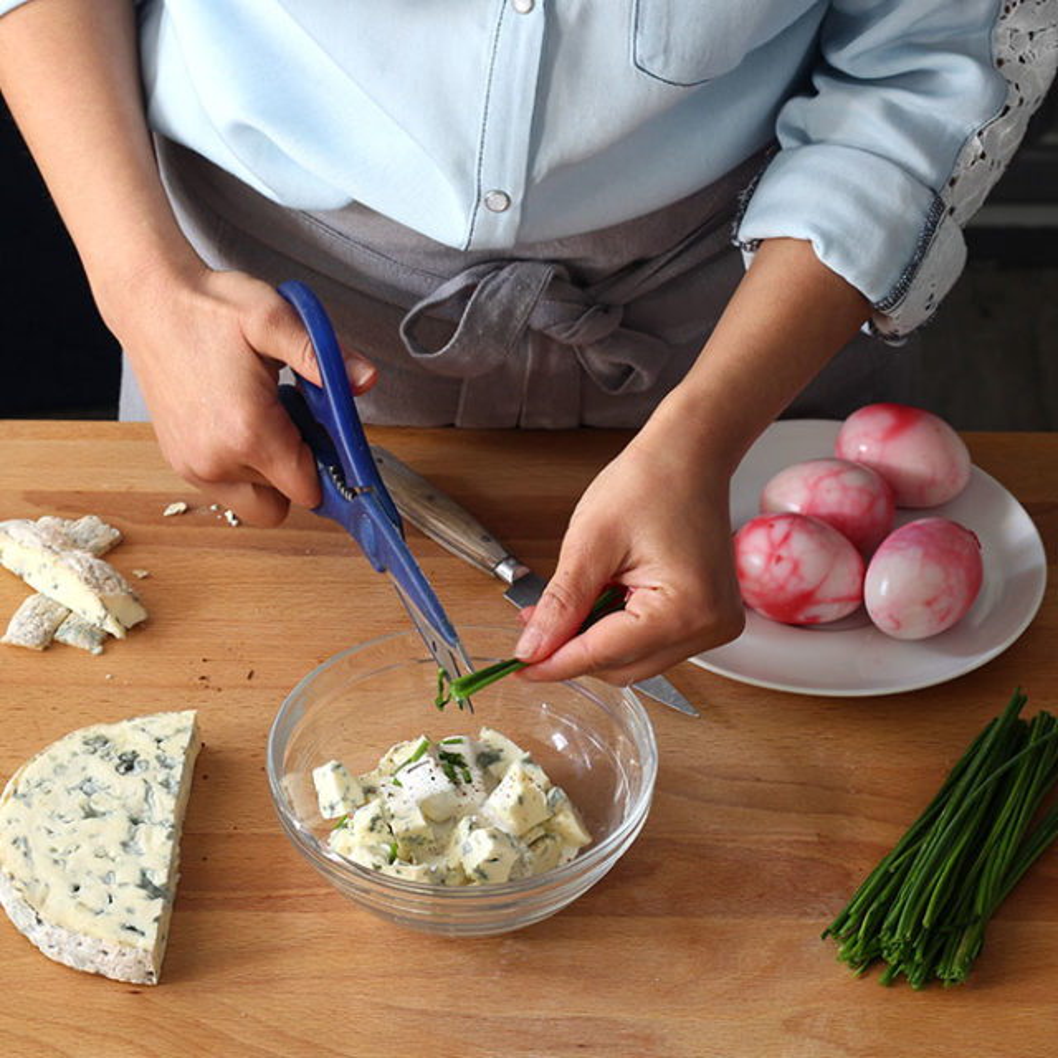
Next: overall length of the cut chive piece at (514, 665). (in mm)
86
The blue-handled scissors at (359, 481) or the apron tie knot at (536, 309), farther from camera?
apron tie knot
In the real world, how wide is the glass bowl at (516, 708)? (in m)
0.160
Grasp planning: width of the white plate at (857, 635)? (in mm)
161
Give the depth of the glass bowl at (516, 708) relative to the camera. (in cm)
87.0
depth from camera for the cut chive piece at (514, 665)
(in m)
0.802
